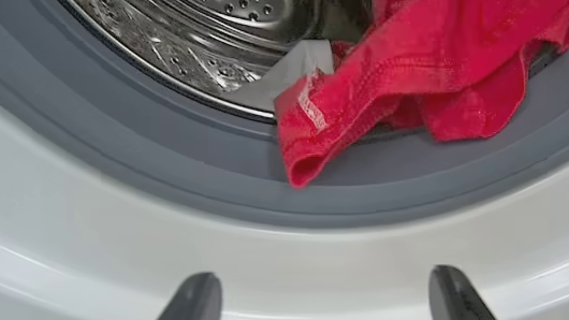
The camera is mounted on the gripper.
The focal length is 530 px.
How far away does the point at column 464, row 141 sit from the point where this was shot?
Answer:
About 10 in
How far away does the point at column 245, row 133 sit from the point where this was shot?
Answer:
About 11 in
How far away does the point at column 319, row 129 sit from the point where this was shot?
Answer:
About 9 in
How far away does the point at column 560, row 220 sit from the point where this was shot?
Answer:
About 10 in
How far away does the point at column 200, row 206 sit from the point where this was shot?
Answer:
About 10 in
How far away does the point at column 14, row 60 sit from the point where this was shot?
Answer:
About 8 in
